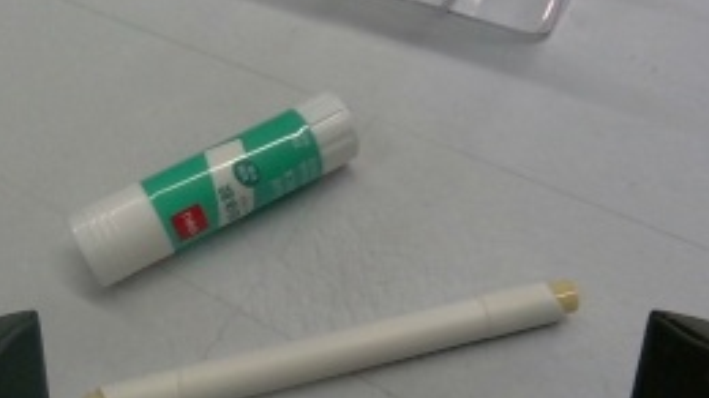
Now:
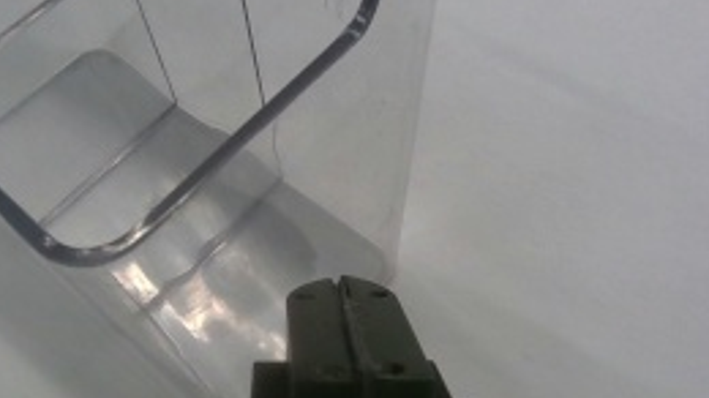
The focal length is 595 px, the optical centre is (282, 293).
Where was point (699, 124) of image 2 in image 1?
out of view
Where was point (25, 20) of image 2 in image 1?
out of view
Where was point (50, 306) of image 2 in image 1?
out of view
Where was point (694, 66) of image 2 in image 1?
out of view
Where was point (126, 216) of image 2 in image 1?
out of view
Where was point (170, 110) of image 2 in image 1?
out of view
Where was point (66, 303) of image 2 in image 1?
out of view
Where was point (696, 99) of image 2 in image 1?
out of view
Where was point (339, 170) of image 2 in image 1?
out of view
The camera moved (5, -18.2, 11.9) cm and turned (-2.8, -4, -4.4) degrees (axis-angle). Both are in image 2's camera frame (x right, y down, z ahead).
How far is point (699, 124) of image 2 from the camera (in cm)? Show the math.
Match in image 1: out of view, so can't triangulate
Depth by eye: about 15.7 cm
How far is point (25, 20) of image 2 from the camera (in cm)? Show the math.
Match in image 1: out of view, so can't triangulate
Depth by eye: about 20.4 cm
